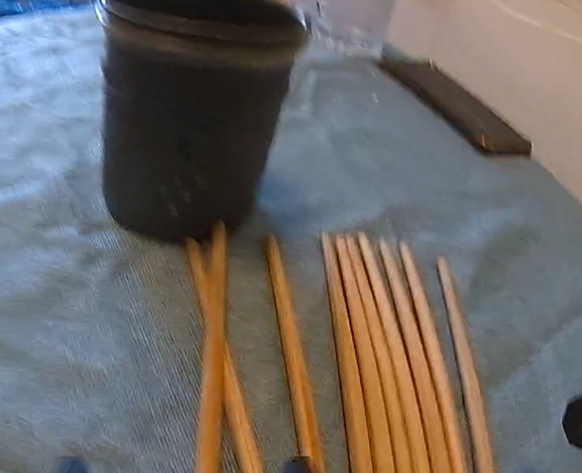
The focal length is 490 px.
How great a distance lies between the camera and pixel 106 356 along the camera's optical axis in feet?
0.52

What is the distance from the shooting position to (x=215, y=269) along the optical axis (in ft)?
0.65

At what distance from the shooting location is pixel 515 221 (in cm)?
31.6

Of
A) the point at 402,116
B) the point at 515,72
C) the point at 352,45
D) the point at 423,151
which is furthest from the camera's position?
the point at 515,72

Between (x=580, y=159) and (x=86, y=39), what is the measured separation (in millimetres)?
530

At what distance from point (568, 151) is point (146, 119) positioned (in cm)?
51.6

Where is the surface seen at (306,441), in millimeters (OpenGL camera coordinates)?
(7, -66, -150)

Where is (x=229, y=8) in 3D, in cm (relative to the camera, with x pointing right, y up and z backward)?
(-2.2, 10.6, -20.5)

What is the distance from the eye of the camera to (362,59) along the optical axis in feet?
1.56

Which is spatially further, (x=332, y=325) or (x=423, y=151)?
(x=423, y=151)

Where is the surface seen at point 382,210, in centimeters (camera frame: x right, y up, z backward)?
(5.2, 1.6, -27.2)

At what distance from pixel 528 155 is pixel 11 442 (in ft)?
1.50

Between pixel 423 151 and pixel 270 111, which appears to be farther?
pixel 423 151

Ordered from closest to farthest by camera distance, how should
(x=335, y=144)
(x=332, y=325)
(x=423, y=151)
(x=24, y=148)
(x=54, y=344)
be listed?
(x=54, y=344) → (x=332, y=325) → (x=24, y=148) → (x=335, y=144) → (x=423, y=151)

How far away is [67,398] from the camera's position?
0.467ft

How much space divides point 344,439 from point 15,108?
27.8 centimetres

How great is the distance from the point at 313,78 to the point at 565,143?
1.077 feet

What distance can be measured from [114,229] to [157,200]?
30 millimetres

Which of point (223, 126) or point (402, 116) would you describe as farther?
point (402, 116)

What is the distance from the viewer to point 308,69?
0.41m

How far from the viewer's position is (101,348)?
16.1cm

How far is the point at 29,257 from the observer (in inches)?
7.25

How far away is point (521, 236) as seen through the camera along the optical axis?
304 millimetres
